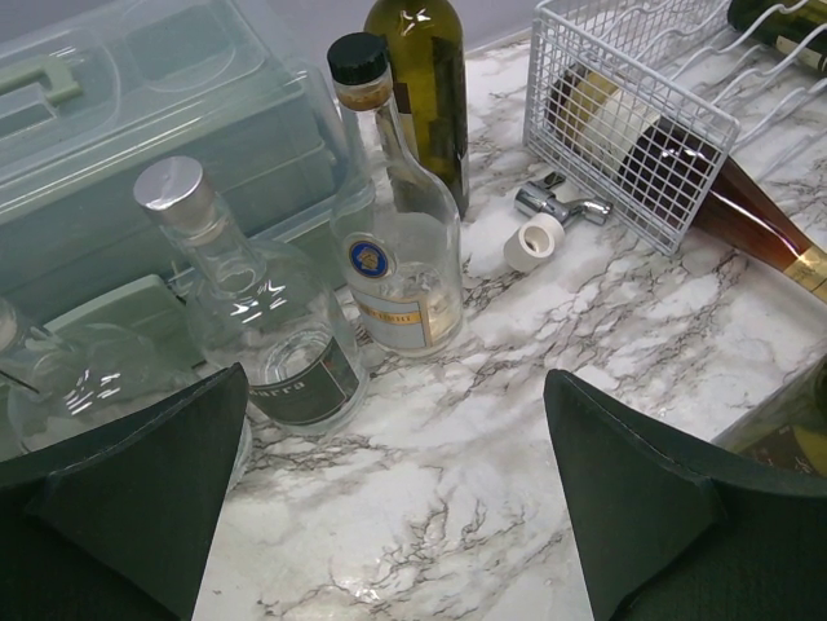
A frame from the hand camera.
If the wrist rolled 180 degrees so the camera is upside down, would the silver cap at (173, 190) show up to the left or right of the olive-green wine bottle at (420, 31)?

right

Were the silver cap at (173, 190) swapped with the olive-green wine bottle at (420, 31), would the silver cap at (173, 190) move toward the right side of the frame?

yes

If the image is read out row by row starting from the top, is the silver cap at (173, 190) reached after the olive-green wine bottle at (420, 31)?

yes

Suppose scene points in front of the lens get negative z values. Which object's z is the minimum of the two, the black cap at (357, 57) or the olive-green wine bottle at (420, 31)?

the olive-green wine bottle

A laser rangefinder at the camera fires one pulse that strikes both the silver cap at (173, 190) and the olive-green wine bottle at (420, 31). Does the reflection off the silver cap at (173, 190) come back later?

no

